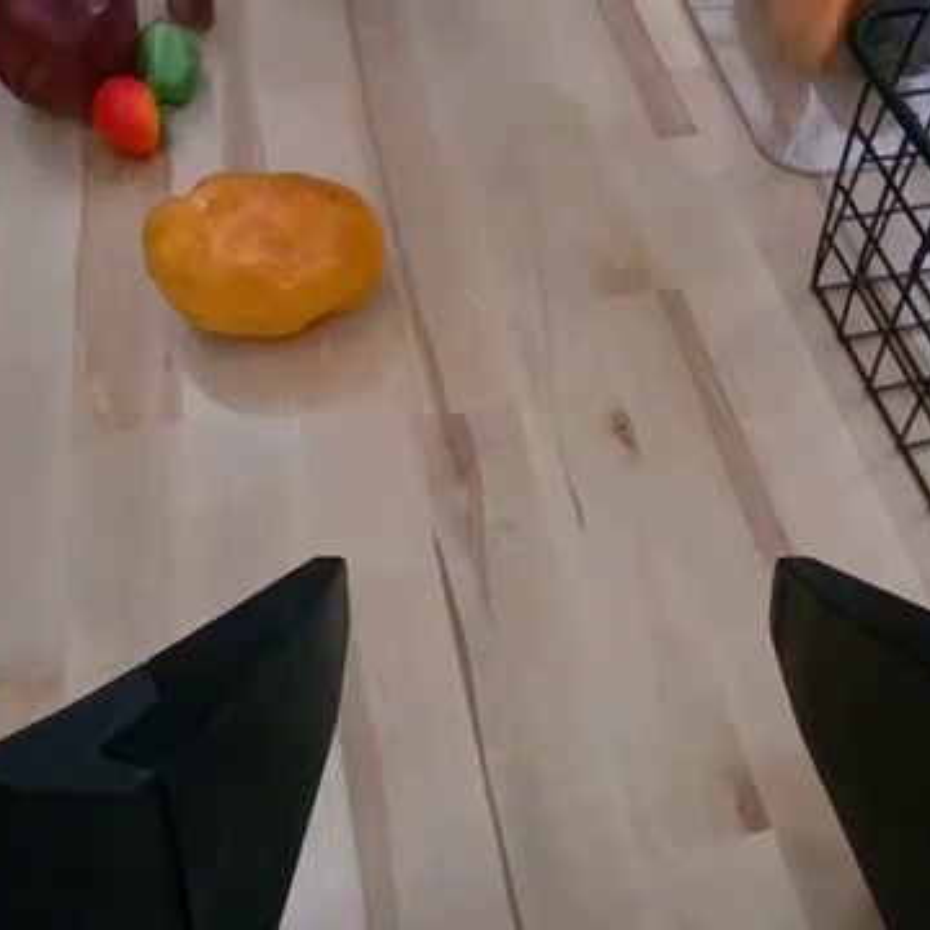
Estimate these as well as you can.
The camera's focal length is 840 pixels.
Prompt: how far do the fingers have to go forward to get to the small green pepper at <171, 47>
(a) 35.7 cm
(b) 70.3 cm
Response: a

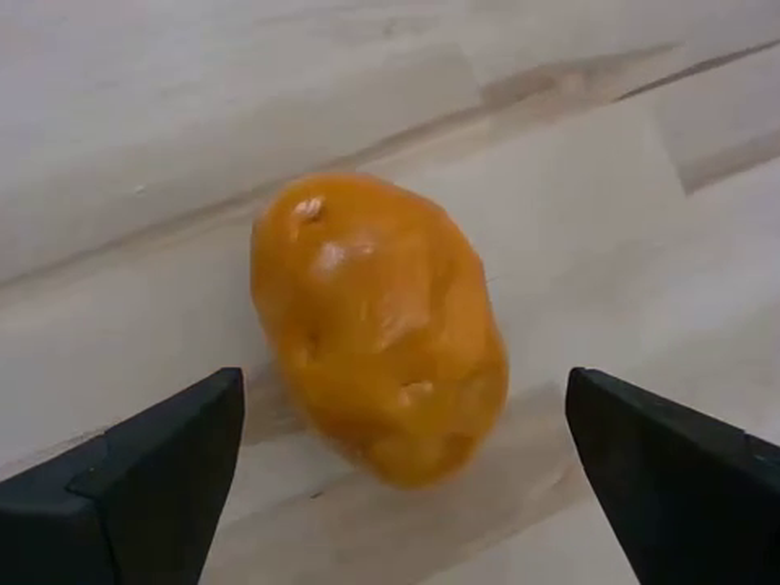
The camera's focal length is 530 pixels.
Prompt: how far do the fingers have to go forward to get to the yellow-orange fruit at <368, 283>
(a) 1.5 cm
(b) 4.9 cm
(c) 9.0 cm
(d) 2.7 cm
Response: d

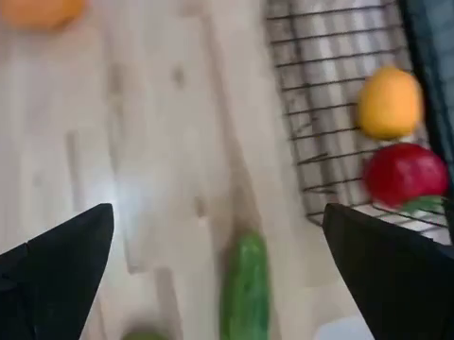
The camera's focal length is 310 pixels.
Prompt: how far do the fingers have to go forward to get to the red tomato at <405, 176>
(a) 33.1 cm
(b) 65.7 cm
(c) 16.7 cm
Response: c

